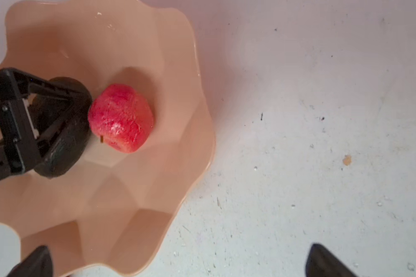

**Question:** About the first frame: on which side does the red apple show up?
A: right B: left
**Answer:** B

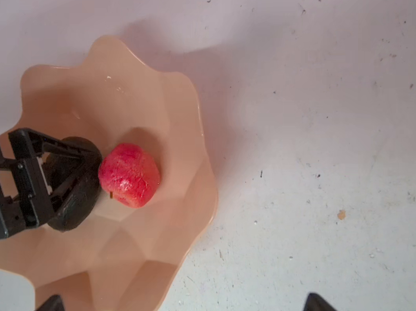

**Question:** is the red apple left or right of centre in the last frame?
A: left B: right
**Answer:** A

